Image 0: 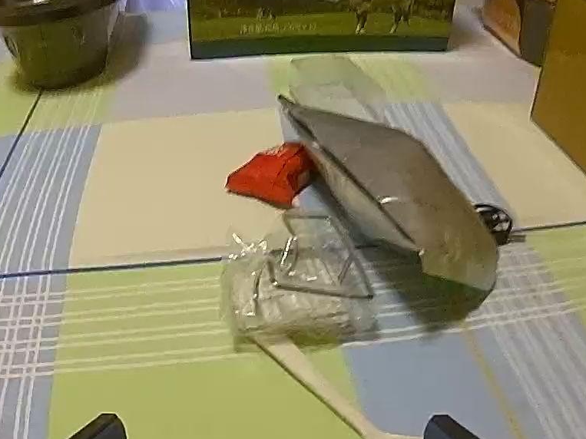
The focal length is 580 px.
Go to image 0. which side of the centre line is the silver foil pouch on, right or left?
Right.

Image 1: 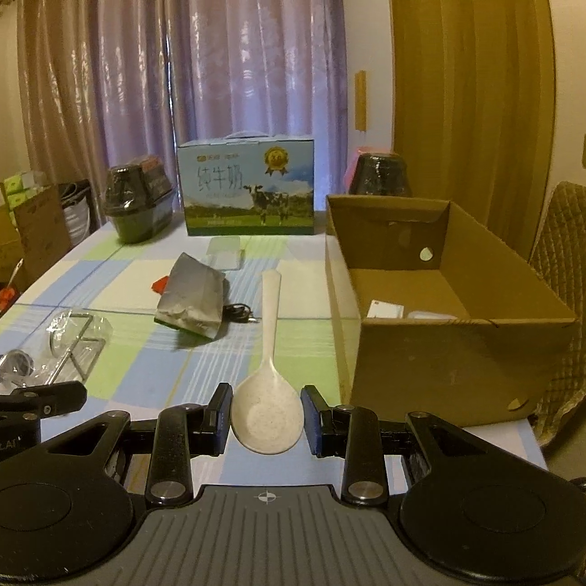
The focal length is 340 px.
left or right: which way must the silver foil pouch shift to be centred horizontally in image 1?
Right.

